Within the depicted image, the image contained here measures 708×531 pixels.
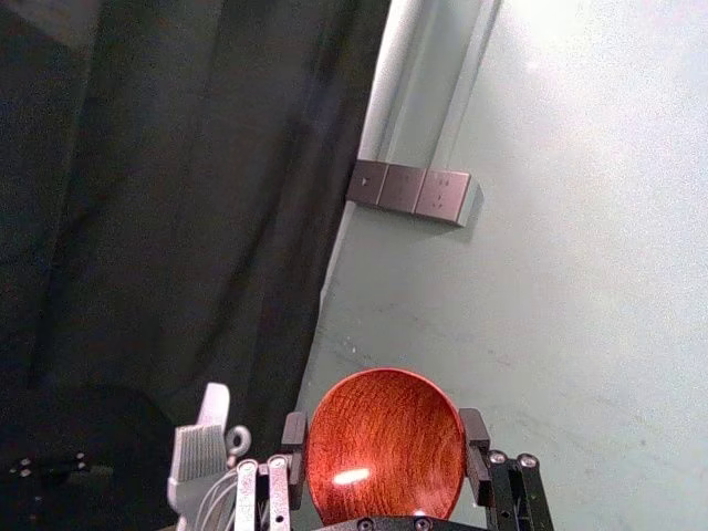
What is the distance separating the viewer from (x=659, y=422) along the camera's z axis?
56.3cm

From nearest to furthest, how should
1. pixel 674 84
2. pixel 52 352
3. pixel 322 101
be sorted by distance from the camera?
pixel 674 84, pixel 52 352, pixel 322 101

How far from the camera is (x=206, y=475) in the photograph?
10.53 inches

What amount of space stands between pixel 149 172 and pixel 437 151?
20.34 inches

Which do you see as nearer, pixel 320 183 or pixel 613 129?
pixel 613 129

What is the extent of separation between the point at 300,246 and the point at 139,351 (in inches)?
14.31

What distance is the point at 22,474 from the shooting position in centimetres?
35.2

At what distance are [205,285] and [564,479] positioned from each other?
0.685m

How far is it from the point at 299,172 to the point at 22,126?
44.7 cm

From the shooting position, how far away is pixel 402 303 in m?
0.824

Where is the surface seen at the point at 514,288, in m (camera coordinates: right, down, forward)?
(0.261, 0.035, 0.700)

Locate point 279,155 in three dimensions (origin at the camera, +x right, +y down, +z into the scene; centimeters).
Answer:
(-14.4, -21.8, 85.2)

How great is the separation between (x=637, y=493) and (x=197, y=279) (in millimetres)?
772

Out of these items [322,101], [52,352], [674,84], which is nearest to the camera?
[674,84]

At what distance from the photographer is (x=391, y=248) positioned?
0.857 metres

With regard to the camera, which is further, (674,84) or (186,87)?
(186,87)

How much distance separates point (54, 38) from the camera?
60.2cm

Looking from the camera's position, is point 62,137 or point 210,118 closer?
point 62,137

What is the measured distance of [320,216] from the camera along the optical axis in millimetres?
900

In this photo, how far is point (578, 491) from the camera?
609 millimetres

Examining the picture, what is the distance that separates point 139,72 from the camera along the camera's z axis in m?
0.693

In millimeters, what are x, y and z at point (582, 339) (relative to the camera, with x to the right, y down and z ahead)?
(334, 106, 631)

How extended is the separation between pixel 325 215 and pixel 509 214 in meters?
0.364
